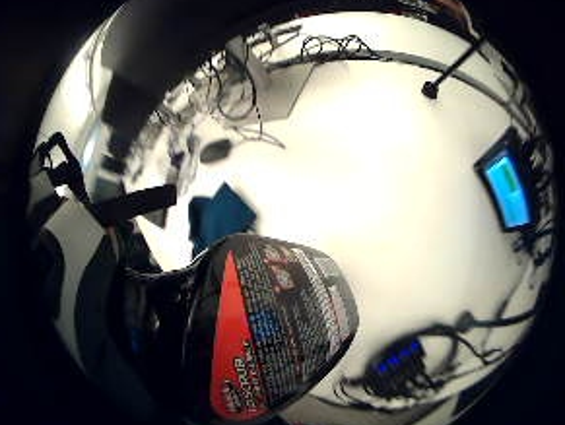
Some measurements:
1. How far does the spot at (383, 113) sit from the spot at (385, 321)? I need it in cm.
34.0
2. If I drew a straight line from the spot at (348, 231) to the spot at (202, 210), how long would it be? I need it in cm.
32.2
3. Quick one: the spot at (239, 125) or the spot at (228, 216), which is farther out from the camera?
spot at (239, 125)
